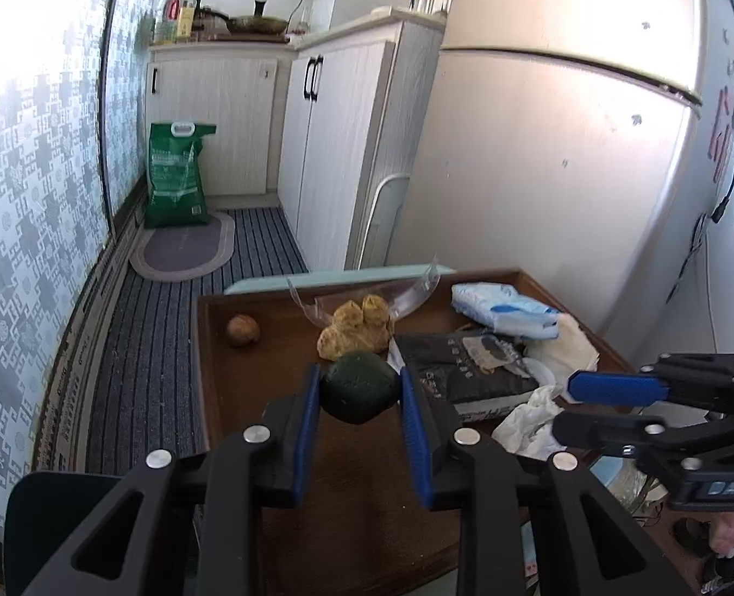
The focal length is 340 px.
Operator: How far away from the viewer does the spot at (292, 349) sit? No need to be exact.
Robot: Roughly 18 cm.
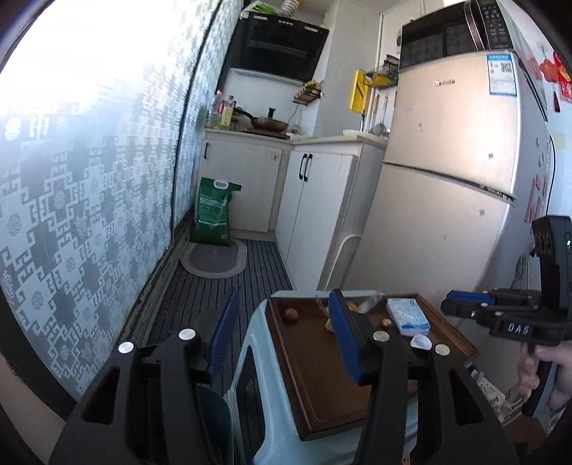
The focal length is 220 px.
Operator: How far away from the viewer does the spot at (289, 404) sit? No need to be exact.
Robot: Roughly 15 cm.
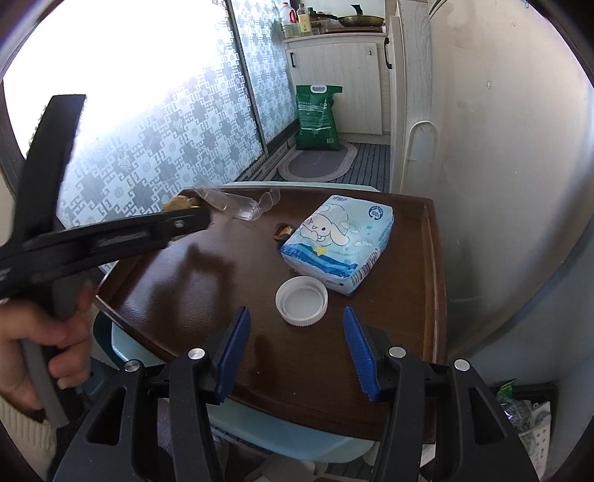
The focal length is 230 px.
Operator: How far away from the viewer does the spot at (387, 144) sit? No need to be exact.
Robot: Roughly 122 cm.
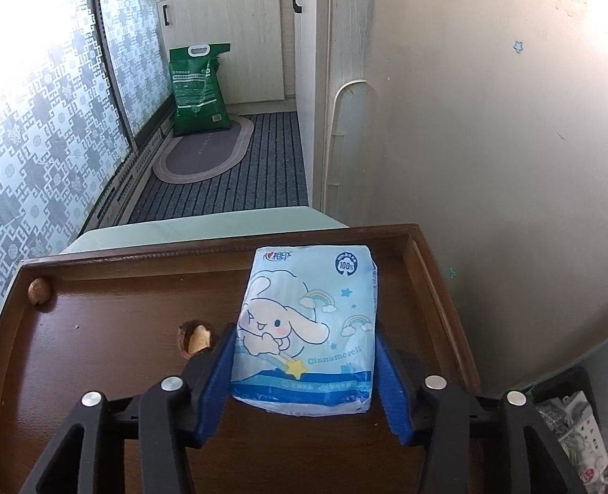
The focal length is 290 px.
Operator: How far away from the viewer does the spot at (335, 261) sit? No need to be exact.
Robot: Roughly 12 cm.
